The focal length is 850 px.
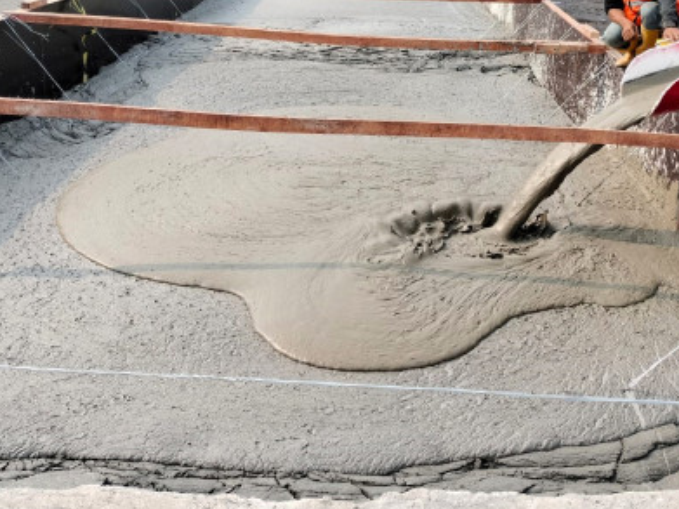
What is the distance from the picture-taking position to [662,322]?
3865 mm

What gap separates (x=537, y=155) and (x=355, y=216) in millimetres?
1790

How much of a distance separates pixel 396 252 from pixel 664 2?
2.56m

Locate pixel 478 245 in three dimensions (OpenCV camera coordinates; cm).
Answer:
(73, -5, 445)

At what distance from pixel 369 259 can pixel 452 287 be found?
0.46 metres

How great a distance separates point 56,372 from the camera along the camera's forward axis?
3.49 metres

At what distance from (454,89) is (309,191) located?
10.9 feet

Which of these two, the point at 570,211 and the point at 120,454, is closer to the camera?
the point at 120,454

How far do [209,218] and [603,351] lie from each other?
2279mm

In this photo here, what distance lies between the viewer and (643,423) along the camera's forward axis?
10.6 ft

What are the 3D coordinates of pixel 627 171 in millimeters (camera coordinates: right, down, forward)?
(1906, -548, 5478)

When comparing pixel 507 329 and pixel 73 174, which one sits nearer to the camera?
pixel 507 329

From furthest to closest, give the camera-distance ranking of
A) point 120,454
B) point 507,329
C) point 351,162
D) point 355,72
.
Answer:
1. point 355,72
2. point 351,162
3. point 507,329
4. point 120,454

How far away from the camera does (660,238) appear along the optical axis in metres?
4.58

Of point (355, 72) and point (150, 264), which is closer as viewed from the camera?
point (150, 264)

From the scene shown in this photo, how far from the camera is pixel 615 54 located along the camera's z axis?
5967 mm

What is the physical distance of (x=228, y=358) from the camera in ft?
11.8

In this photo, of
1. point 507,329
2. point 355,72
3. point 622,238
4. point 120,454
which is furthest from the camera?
point 355,72

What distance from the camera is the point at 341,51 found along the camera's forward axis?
940 centimetres

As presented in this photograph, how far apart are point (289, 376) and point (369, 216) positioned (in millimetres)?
1438

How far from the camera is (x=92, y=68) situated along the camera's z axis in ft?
26.4

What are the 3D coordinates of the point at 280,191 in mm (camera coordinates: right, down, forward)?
(-351, -377, 5108)

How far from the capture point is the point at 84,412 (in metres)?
3.24
